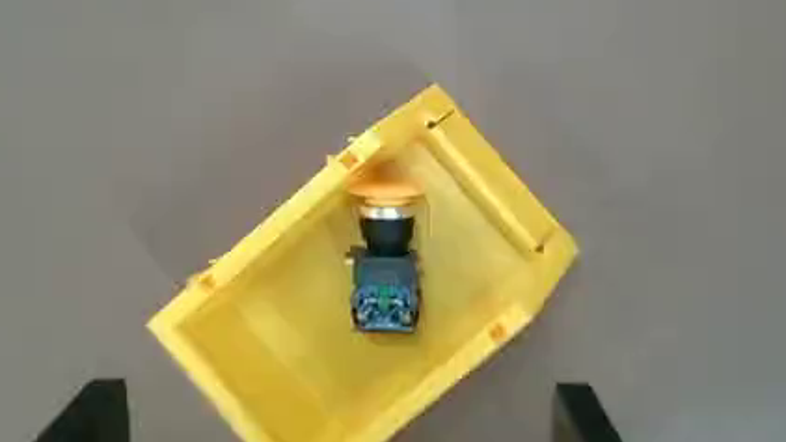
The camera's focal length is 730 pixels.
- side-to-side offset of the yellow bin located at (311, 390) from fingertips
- 36 mm left to line up with the yellow bin located at (311, 390).
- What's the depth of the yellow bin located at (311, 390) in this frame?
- Approximately 407 mm.
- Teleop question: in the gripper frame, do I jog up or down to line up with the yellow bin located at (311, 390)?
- In the gripper's frame, the vertical direction toward the yellow bin located at (311, 390) is down.
